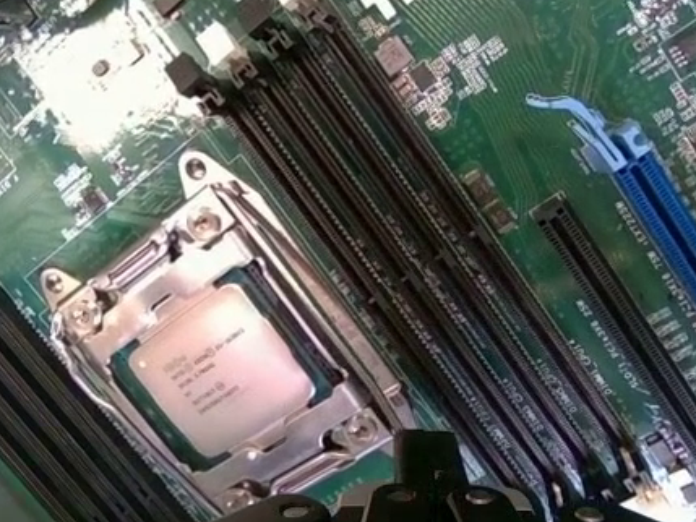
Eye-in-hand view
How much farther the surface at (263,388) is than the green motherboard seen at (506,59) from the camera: one inch.
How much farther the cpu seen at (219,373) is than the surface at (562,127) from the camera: one inch.
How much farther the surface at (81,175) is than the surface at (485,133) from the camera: one inch.
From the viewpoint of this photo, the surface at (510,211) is six inches away.
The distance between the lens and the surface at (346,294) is seven inches.
